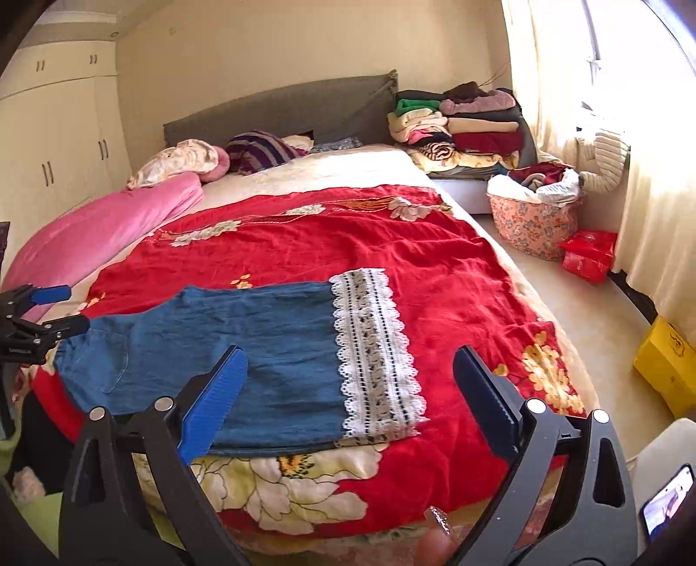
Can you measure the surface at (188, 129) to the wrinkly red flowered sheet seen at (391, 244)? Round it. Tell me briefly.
Approximately 97 inches.
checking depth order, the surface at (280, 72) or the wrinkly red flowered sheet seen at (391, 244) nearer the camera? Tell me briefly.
Closer: the wrinkly red flowered sheet seen at (391, 244)
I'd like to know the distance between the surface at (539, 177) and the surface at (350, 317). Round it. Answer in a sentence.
It comes to 56 inches.
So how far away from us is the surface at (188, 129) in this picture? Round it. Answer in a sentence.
The depth is 73 inches.
